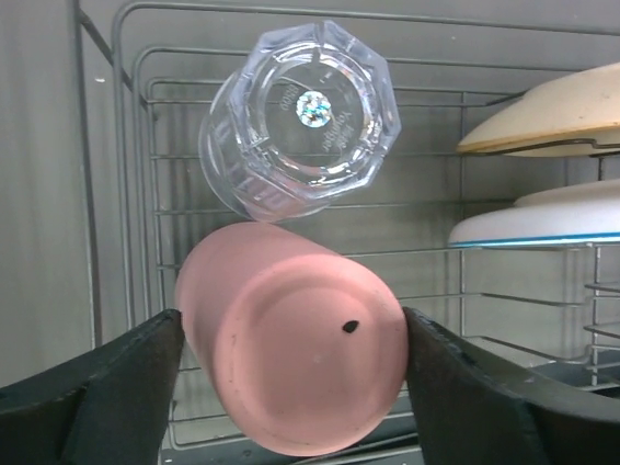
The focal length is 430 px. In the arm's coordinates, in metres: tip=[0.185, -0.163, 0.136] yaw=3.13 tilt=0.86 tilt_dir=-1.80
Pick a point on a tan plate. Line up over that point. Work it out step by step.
Tan plate: at (585, 104)
Spot straight below the gripper: (288, 319)
Offset right in the picture: about 0.106 m
Offset up in the picture: about 0.075 m
Picture right, in the arm's axes = (cos(yaw), sin(yaw)) = (cos(3.13), sin(3.13)) = (-1.000, 0.012)
Picture up, in the arm's axes = (-sin(yaw), cos(yaw)) = (-0.012, -1.000)
Move = offset right * picture right + offset up * picture up = 0.106 * (-1.000, 0.012) + 0.075 * (-0.012, -1.000) = (-0.107, -0.074) m
Target = tip + move = (0.185, -0.163) + (-0.107, -0.074) = (0.078, -0.237) m
Length of the move = sqrt((-0.107)^2 + (-0.074)^2) = 0.130 m
Lined up to begin with (within 0.02 m)? 0.130 >= 0.02, so no
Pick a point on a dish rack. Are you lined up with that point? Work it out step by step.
Dish rack: at (544, 306)
Spot straight below the gripper: (288, 319)
Offset right in the picture: about 0.225 m
Offset up in the picture: about -0.021 m, ignoring height (the point only appears above the landing spot because of the viewpoint)
Picture right, in the arm's axes = (cos(yaw), sin(yaw)) = (cos(3.13), sin(3.13)) = (-1.000, 0.012)
Picture up, in the arm's axes = (-sin(yaw), cos(yaw)) = (-0.012, -1.000)
Move = offset right * picture right + offset up * picture up = 0.225 * (-1.000, 0.012) + (-0.021) * (-0.012, -1.000) = (-0.225, 0.024) m
Target = tip + move = (0.185, -0.163) + (-0.225, 0.024) = (-0.040, -0.139) m
Length of the move = sqrt((-0.225)^2 + 0.024^2) = 0.226 m
Lined up (within 0.02 m)? 0.226 >= 0.02, so no
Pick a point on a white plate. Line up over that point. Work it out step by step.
White plate: at (559, 216)
Spot straight below the gripper: (288, 319)
Offset right in the picture: about 0.098 m
Offset up in the picture: about 0.035 m
Picture right, in the arm's axes = (cos(yaw), sin(yaw)) = (cos(3.13), sin(3.13)) = (-1.000, 0.012)
Picture up, in the arm's axes = (-sin(yaw), cos(yaw)) = (-0.012, -1.000)
Move = offset right * picture right + offset up * picture up = 0.098 * (-1.000, 0.012) + 0.035 * (-0.012, -1.000) = (-0.098, -0.034) m
Target = tip + move = (0.185, -0.163) + (-0.098, -0.034) = (0.087, -0.197) m
Length of the move = sqrt((-0.098)^2 + (-0.034)^2) = 0.104 m
Lined up to begin with (within 0.02 m)? 0.104 >= 0.02, so no
